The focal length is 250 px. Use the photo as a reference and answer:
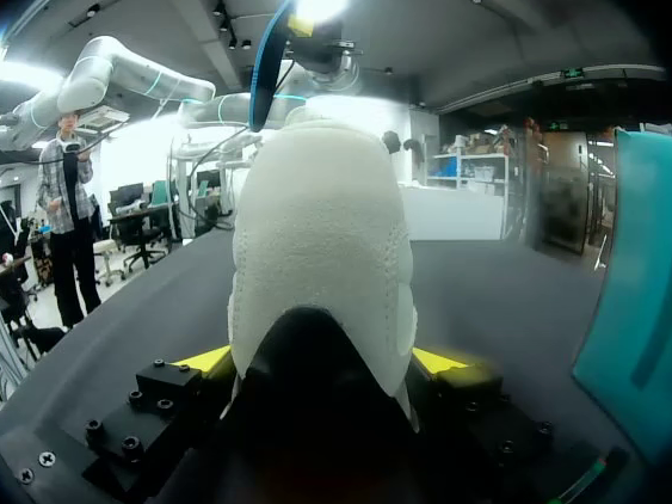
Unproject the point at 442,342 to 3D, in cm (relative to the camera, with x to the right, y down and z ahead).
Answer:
(7.5, 6.2, 15.8)

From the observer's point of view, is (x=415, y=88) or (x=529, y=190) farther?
(x=415, y=88)

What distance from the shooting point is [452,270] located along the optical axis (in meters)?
0.299

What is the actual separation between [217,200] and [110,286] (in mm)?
2313

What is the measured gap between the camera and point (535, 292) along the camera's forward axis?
22.4cm

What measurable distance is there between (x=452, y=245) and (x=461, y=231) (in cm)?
6.4

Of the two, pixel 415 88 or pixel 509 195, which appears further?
pixel 415 88

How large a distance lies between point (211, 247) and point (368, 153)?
40.7 centimetres

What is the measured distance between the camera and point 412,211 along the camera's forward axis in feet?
1.439

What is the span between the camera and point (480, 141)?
3126 mm

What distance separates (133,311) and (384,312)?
0.786 feet

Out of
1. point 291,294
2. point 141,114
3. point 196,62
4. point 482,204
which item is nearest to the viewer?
point 291,294

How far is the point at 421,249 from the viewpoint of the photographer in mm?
396

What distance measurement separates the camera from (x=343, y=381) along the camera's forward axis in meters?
0.065

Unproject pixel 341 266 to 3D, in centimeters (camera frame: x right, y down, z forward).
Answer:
(0.2, 0.4, 7.4)

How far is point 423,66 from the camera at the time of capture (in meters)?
3.175

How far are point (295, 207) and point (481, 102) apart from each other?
16.546 feet

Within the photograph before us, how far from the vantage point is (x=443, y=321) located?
184 millimetres

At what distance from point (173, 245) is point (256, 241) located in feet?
7.073

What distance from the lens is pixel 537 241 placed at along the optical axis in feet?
8.812

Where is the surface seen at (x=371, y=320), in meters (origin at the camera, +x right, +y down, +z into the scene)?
(0.011, 0.021, 0.074)

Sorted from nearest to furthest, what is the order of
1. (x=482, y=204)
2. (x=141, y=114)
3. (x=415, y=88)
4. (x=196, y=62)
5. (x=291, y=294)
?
(x=291, y=294) → (x=482, y=204) → (x=196, y=62) → (x=141, y=114) → (x=415, y=88)

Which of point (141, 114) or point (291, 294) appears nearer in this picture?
point (291, 294)
